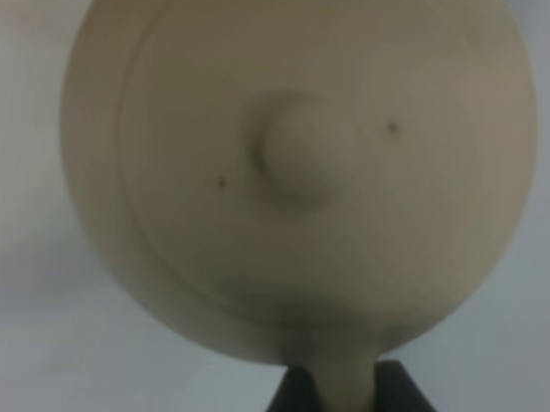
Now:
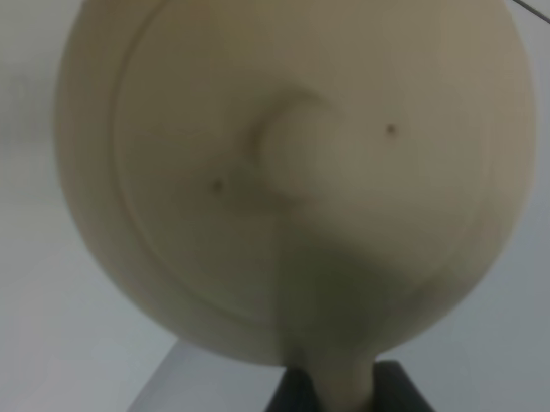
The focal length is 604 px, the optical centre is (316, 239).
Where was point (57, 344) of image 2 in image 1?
[261, 393]
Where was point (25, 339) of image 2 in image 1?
[231, 394]
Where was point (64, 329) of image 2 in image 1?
[263, 378]
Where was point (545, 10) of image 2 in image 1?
out of view
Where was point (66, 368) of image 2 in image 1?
out of view
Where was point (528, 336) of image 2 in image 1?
out of view
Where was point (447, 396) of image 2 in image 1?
out of view
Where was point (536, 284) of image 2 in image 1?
out of view
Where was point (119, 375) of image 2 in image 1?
out of view
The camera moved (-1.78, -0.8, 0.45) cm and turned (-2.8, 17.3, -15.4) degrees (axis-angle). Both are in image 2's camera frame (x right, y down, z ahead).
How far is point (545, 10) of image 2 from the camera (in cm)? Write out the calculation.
Match in image 1: out of view, so can't triangulate
Depth by eye ≈ 32.9 cm
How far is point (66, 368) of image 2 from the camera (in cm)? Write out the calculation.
Match in image 1: out of view, so can't triangulate
Depth by eye ≈ 34.1 cm
